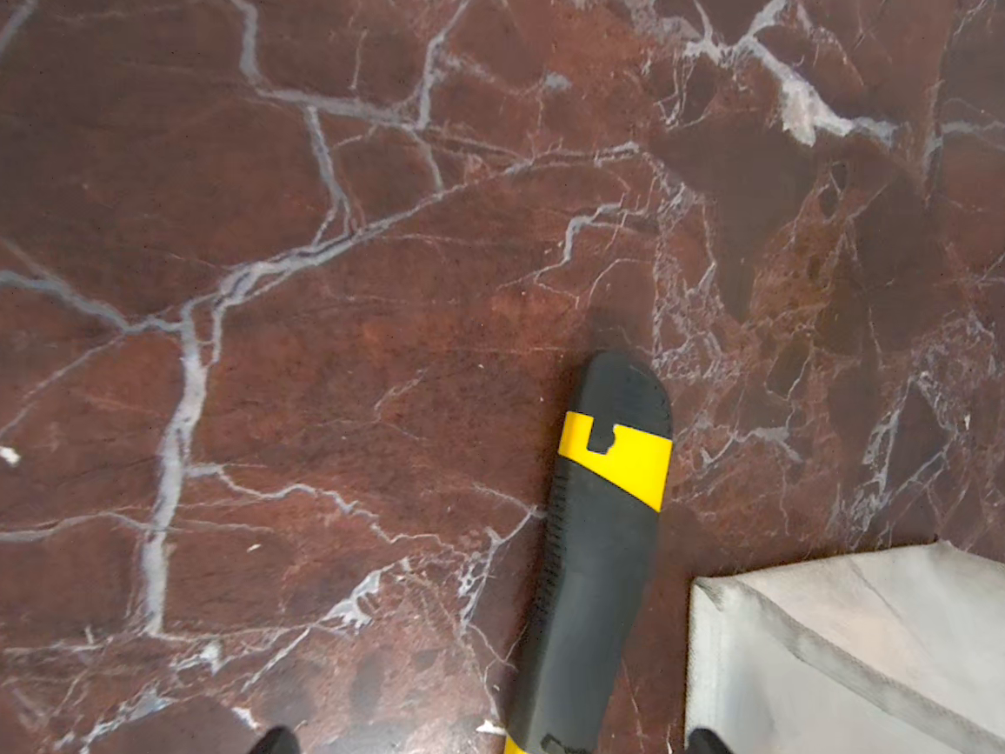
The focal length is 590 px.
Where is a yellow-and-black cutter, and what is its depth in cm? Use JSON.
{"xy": [615, 435], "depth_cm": 18.4}
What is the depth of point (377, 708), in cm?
18.2
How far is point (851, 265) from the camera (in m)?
0.24
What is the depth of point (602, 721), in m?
0.20
